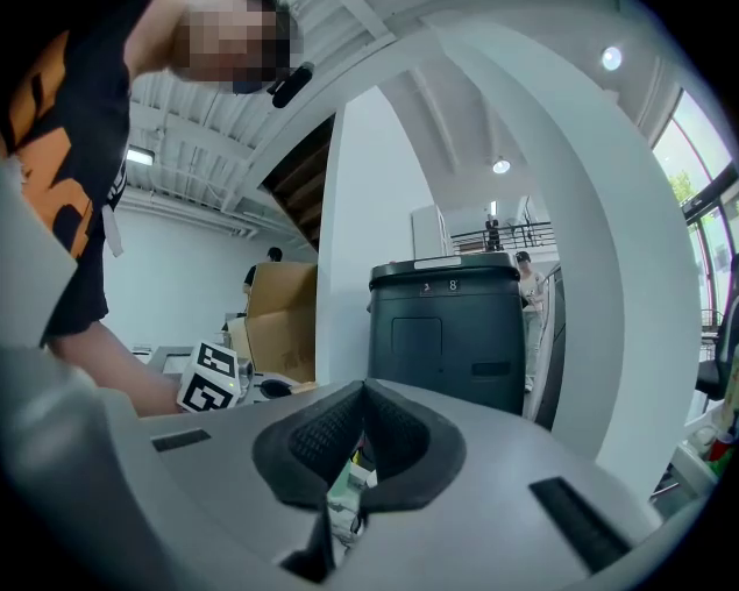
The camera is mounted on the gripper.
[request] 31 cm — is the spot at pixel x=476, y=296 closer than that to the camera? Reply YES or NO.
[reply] NO
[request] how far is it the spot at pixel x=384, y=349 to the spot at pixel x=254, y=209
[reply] ~304.2 cm
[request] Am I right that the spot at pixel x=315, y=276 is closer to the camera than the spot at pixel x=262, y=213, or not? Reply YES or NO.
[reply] YES
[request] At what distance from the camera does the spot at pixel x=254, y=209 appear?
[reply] ~236.0 cm
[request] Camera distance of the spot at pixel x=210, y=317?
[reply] ~238.8 cm
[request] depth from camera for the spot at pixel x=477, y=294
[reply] ~47.4 cm
